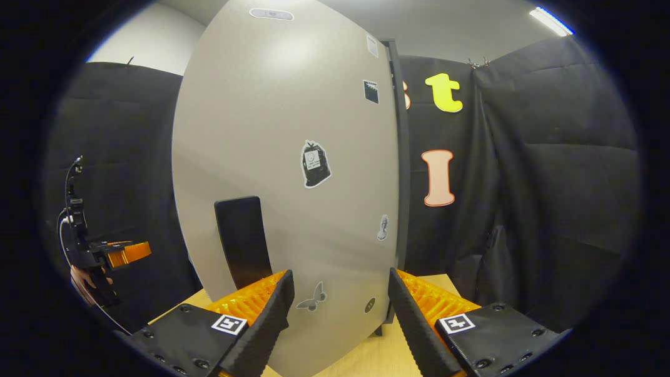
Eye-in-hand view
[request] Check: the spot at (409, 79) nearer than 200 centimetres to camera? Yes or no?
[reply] Yes.
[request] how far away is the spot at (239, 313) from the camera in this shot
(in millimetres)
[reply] About 80 millimetres.
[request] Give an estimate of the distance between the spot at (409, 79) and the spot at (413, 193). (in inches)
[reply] About 25.0 inches.
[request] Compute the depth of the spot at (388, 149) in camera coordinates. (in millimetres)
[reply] About 305 millimetres.
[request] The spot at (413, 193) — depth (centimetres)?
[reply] About 83.8 centimetres.
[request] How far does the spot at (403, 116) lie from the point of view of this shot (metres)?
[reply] About 0.318 metres.
